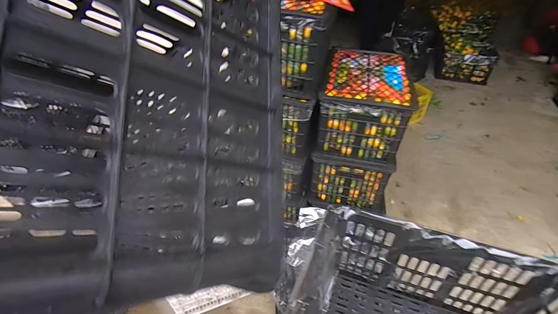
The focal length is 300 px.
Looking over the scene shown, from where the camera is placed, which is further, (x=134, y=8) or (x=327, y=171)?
(x=327, y=171)

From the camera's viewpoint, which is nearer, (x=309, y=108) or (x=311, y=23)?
(x=311, y=23)

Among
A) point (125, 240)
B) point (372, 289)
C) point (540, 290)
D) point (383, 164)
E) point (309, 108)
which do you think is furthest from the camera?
point (383, 164)

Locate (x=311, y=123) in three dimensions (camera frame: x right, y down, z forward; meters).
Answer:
(0.127, -0.129, 1.167)

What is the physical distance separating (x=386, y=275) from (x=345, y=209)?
9.77 inches

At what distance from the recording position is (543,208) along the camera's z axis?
5.592 feet

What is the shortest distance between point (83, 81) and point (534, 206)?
2240 millimetres

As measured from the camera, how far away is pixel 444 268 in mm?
708

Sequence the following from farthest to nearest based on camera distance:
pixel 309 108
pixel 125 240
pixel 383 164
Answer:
pixel 383 164 > pixel 309 108 > pixel 125 240

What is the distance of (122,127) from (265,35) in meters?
0.188

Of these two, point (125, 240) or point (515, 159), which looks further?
point (515, 159)

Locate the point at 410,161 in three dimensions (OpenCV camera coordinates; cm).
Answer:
(85.6, 3.0, 194.9)

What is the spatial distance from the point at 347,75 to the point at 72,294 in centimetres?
114.7

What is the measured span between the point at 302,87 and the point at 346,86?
16.9cm

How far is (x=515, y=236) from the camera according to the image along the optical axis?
1.618m

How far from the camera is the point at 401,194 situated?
1862mm

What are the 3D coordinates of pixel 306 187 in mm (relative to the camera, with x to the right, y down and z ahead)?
(132, 143, 1411)

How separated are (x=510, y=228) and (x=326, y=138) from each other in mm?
1269

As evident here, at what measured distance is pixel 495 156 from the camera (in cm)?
204.5

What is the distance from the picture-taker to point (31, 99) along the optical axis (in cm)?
17.1

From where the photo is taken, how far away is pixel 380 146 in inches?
46.13

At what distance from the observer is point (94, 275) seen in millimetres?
175

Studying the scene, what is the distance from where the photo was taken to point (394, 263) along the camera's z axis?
2.511 feet
